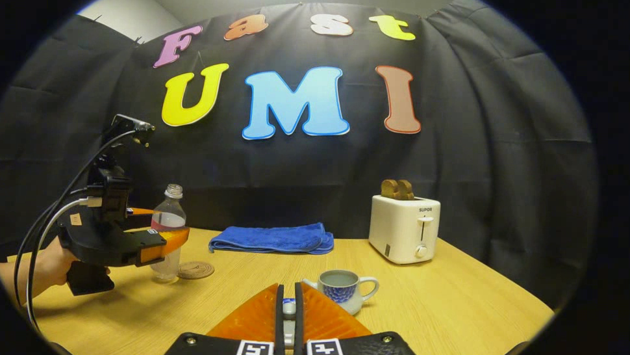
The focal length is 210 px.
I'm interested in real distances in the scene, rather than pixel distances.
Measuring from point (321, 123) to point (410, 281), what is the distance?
0.567 meters

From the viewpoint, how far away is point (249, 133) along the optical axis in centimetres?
66.0

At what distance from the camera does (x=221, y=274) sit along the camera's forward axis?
349 millimetres

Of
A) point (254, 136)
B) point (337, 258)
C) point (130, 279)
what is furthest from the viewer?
point (254, 136)

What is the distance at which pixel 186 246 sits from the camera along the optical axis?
480 millimetres

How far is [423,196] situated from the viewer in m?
0.664

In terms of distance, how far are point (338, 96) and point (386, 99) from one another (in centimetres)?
17.8

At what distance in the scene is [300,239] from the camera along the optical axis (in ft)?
1.814

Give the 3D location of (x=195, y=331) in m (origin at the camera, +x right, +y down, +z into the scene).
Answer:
(-0.148, 0.225, 0.161)

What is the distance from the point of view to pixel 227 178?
665 mm

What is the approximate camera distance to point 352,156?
0.662 metres

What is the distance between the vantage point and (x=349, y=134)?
664mm

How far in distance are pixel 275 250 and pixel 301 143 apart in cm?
38.2

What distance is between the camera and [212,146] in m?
0.664

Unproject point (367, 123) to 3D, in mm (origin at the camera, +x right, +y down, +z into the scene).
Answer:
(183, -209, 667)

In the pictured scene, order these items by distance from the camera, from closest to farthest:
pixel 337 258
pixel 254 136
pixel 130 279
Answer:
1. pixel 130 279
2. pixel 337 258
3. pixel 254 136

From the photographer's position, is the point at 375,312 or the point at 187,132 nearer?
the point at 375,312

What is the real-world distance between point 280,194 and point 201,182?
0.300 meters

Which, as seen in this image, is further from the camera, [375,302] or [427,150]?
[427,150]

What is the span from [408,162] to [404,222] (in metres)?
0.328

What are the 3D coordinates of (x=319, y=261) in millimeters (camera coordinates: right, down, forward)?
(17, 228, 460)

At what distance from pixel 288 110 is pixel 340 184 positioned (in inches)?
12.92

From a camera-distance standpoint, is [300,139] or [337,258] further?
[300,139]
